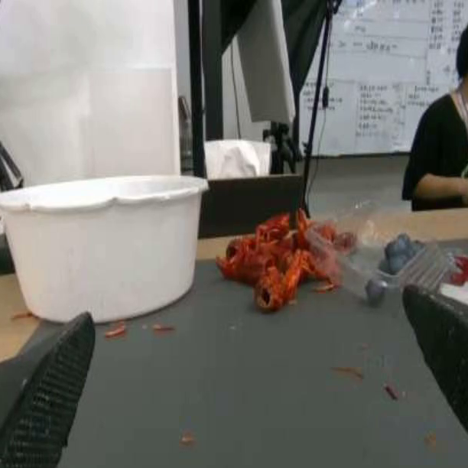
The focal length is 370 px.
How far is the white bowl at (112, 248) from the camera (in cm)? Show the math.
True size ≈ 17.6 cm
Endpoints: (13, 260), (196, 238)
Size in pixels = √((196 - 13)² + (260 - 238)²) = 184 px
Distance = focal length × true size / size in pixels = 370 × 17.6 / 184 = 35.4 cm
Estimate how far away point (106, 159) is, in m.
0.693
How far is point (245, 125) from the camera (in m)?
2.639
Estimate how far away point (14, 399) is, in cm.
8.1
